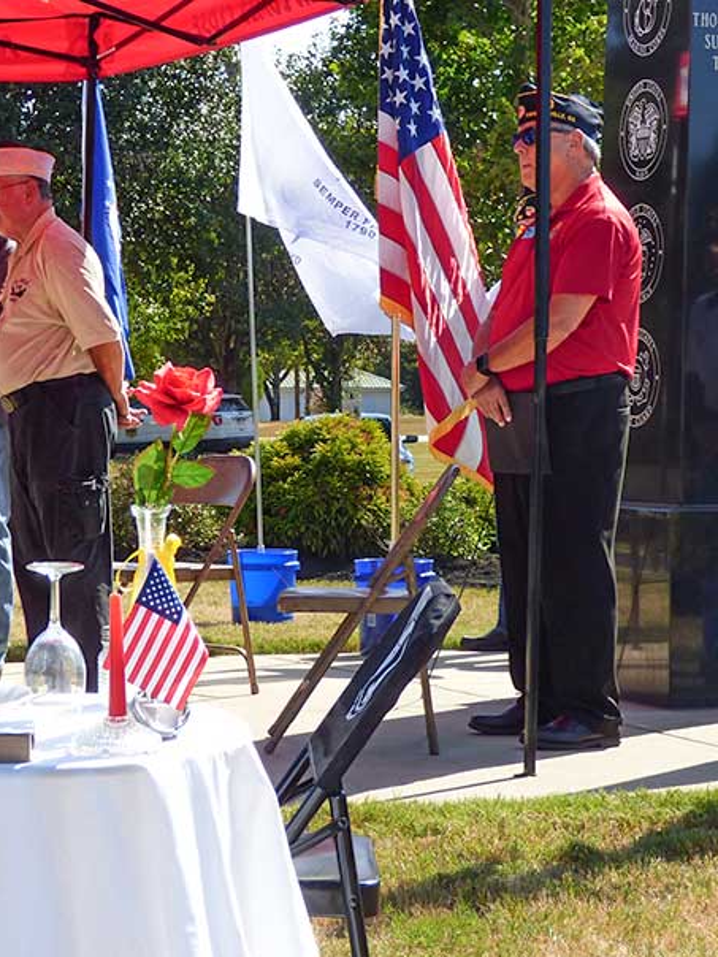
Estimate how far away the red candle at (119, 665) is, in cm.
304.1
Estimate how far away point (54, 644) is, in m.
3.33
